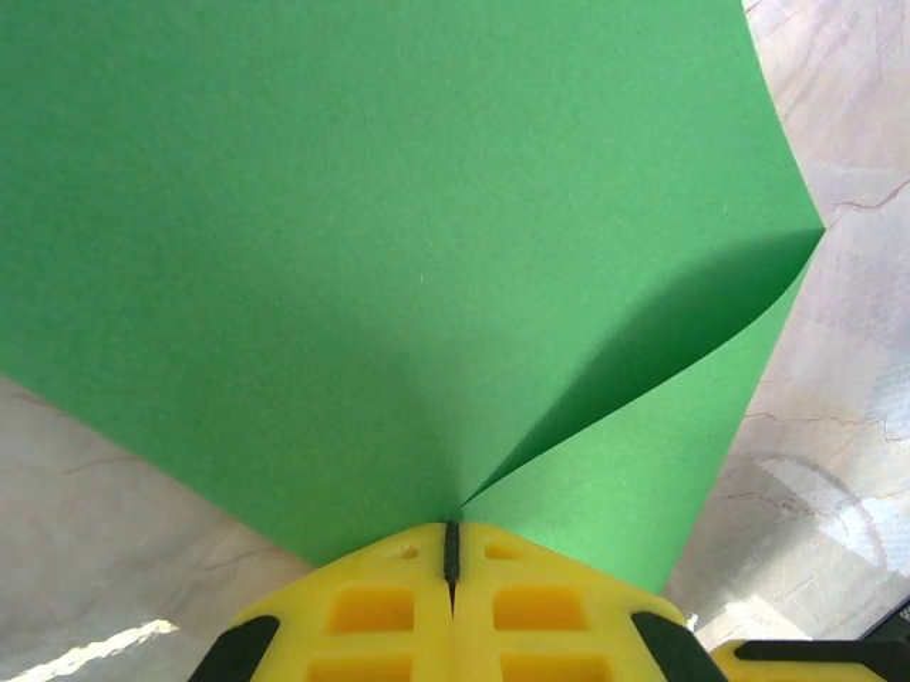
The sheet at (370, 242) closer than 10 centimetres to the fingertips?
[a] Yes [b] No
[a] Yes
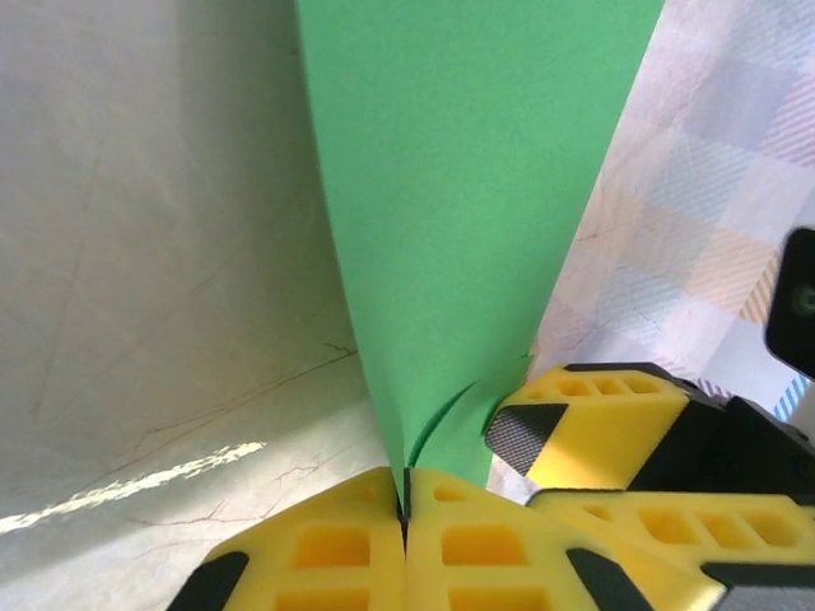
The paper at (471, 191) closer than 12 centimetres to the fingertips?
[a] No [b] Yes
[b] Yes
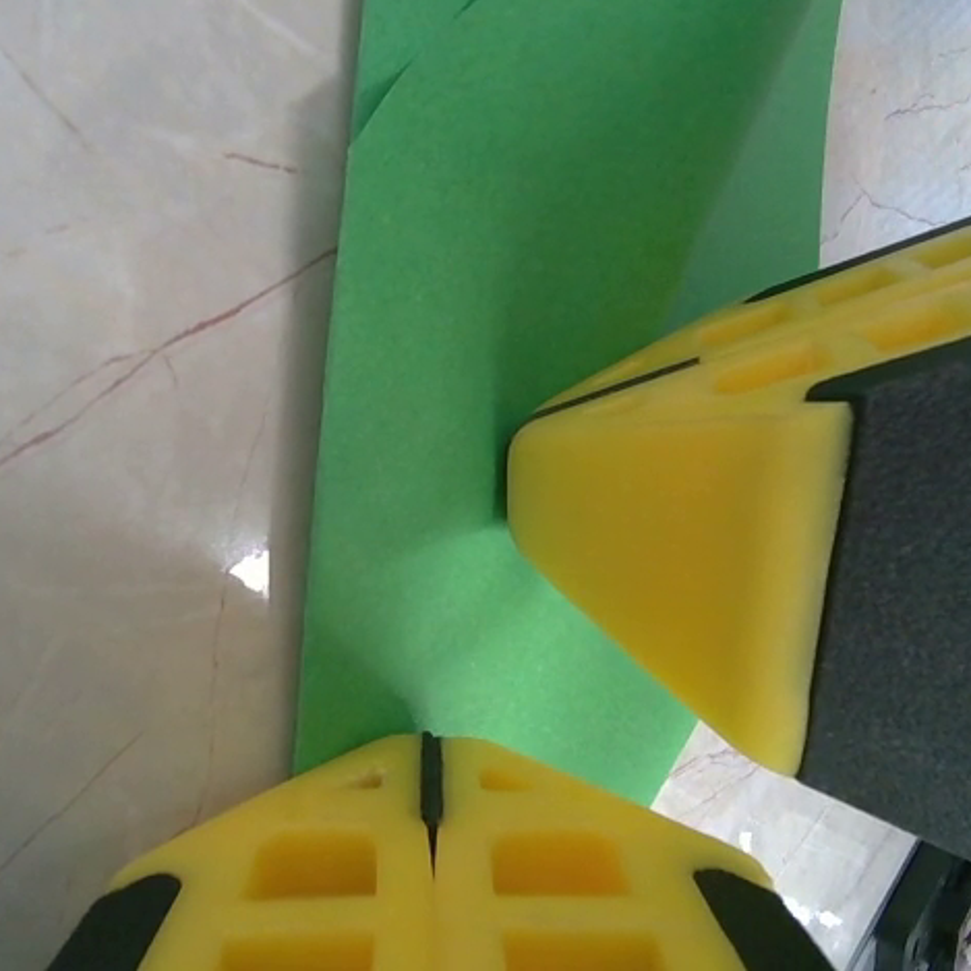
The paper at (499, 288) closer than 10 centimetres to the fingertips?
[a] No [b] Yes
[b] Yes
